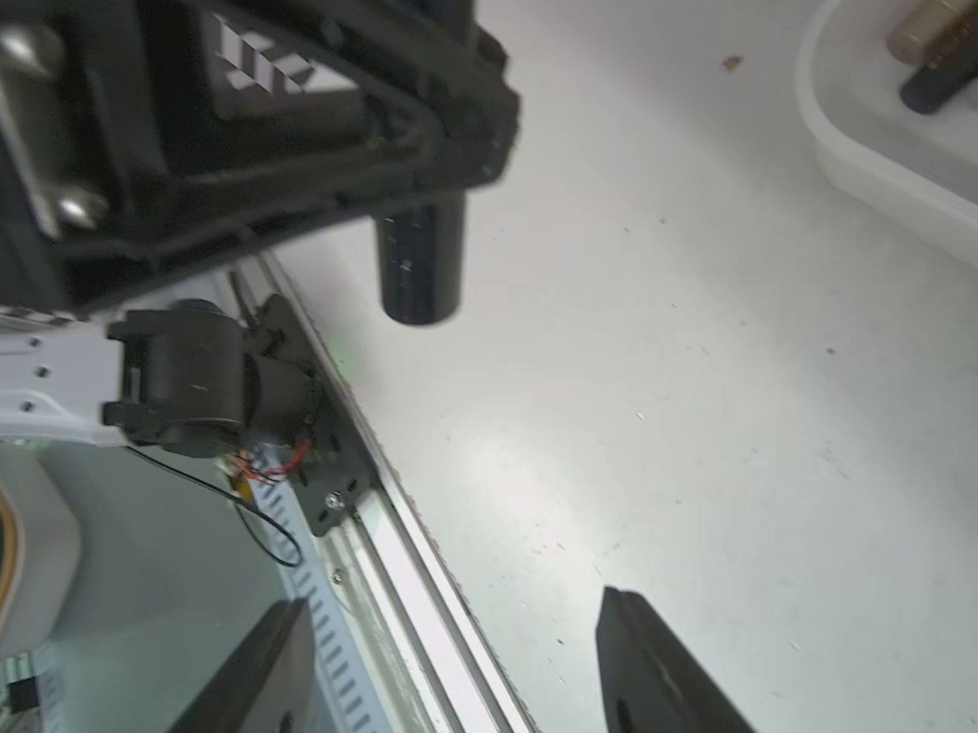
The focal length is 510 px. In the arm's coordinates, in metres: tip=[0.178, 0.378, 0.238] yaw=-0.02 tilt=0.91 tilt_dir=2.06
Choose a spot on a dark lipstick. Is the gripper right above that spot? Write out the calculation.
Dark lipstick: pixel (415, 272)
Going straight down, the gripper lands at: (651, 536)
Gap right in the picture ≈ -0.004 m
Gap up in the picture ≈ 0.063 m
Picture right, in the arm's axes = (cos(yaw), sin(yaw)) = (cos(-0.02), sin(-0.02)) = (1.000, -0.020)
Picture up, in the arm's axes = (-sin(yaw), cos(yaw)) = (0.020, 1.000)
Move = gap right × picture right + gap up × picture up = -0.004 × (1.000, -0.020) + 0.063 × (0.020, 1.000) = (-0.003, 0.063) m
Target = tip + move = (0.178, 0.378) + (-0.003, 0.063) = (0.175, 0.441) m
Distance to move = √((-0.003)² + 0.063²) = 0.063 m
Lined up (within 0.02 m)? 0.063 ≥ 0.02, so no
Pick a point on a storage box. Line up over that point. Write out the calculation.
Storage box: pixel (842, 161)
Going straight down, the gripper lands at: (651, 536)
Gap right in the picture ≈ 0.101 m
Gap up in the picture ≈ 0.145 m
Picture right, in the arm's axes = (cos(yaw), sin(yaw)) = (cos(-0.02), sin(-0.02)) = (1.000, -0.020)
Picture up, in the arm's axes = (-sin(yaw), cos(yaw)) = (0.020, 1.000)
Move = gap right × picture right + gap up × picture up = 0.101 × (1.000, -0.020) + 0.145 × (0.020, 1.000) = (0.104, 0.143) m
Target = tip + move = (0.178, 0.378) + (0.104, 0.143) = (0.282, 0.521) m
Distance to move = √(0.104² + 0.143²) = 0.177 m
Lined up before the move (within 0.02 m)? 0.177 ≥ 0.02, so no
